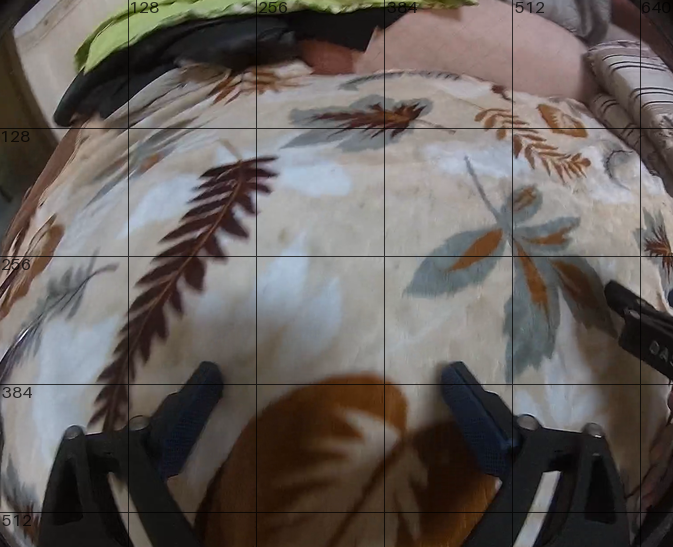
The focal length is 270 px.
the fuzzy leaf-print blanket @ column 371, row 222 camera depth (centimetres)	15
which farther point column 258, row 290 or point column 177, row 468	point column 258, row 290
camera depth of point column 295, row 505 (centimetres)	7
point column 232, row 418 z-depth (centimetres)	9
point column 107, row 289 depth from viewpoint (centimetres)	13
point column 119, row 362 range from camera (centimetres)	10
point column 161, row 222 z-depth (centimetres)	15
